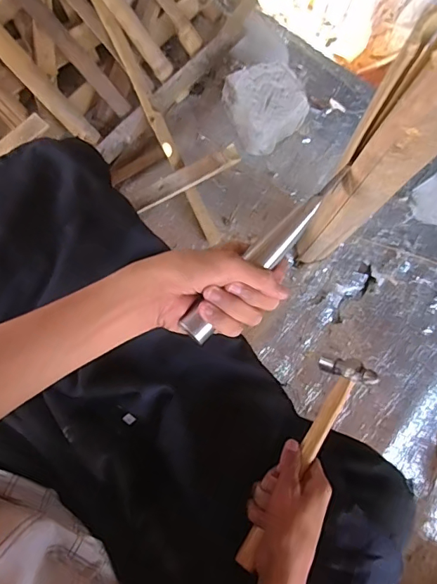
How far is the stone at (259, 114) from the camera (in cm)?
81.9
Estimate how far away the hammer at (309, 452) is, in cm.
54.2
